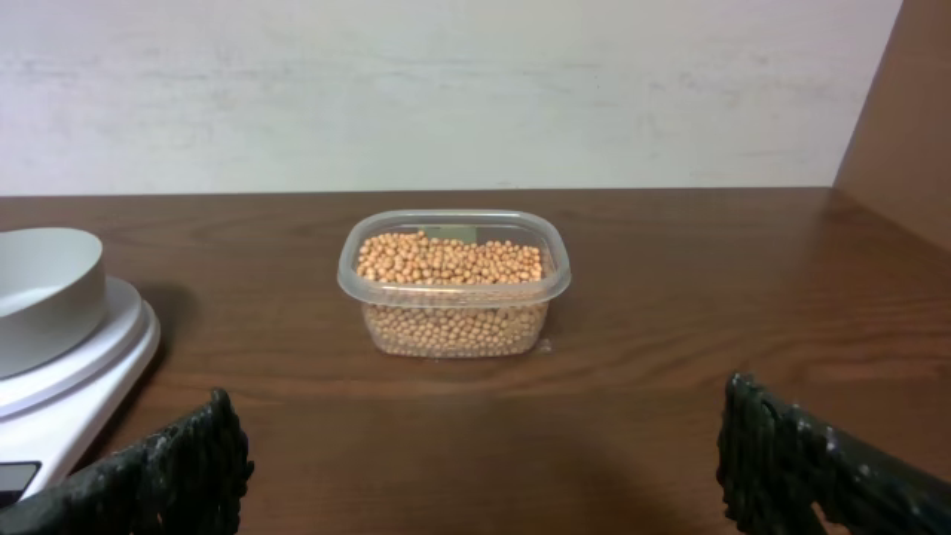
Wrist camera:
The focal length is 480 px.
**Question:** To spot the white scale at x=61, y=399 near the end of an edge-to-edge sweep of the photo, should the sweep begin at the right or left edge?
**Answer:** Right.

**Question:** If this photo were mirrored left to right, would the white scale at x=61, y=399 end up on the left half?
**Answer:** No.

